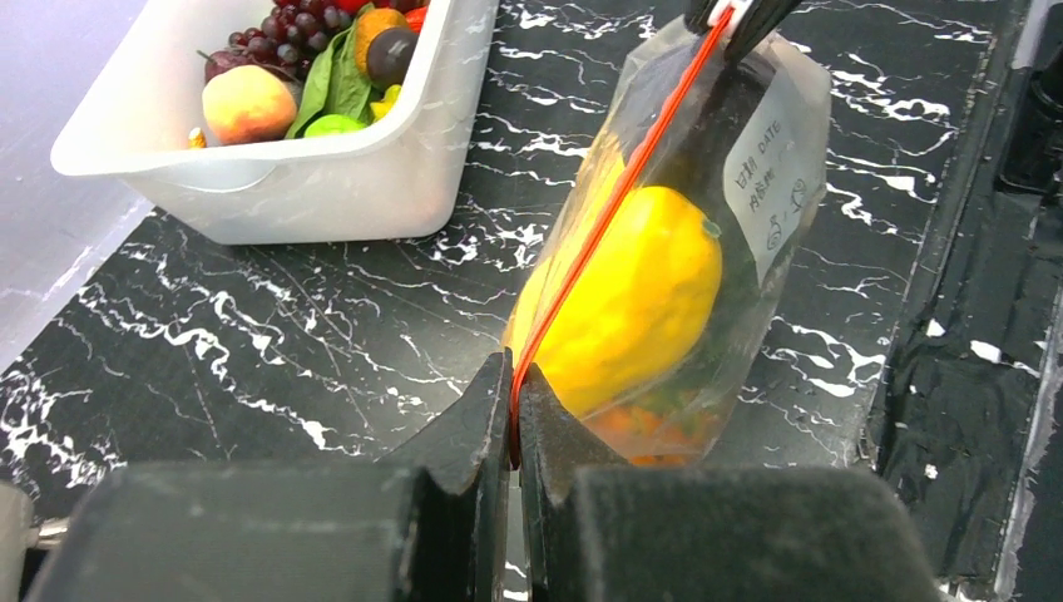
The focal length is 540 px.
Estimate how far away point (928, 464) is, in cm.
31.9
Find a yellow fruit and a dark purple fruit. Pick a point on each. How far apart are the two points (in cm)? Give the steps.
Yellow fruit: pixel (248, 100), depth ~ 47.7 cm
Dark purple fruit: pixel (389, 55), depth ~ 47.0 cm
Offset in the image plane ~ 13.2 cm
Depth offset = 47.7 - 47.0 = 0.7 cm
Distance = sqrt(offset in the image plane**2 + depth offset**2) = sqrt(13.2**2 + 0.7**2) = 13.2 cm
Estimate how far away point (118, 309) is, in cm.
53.4
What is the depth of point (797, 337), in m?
0.370
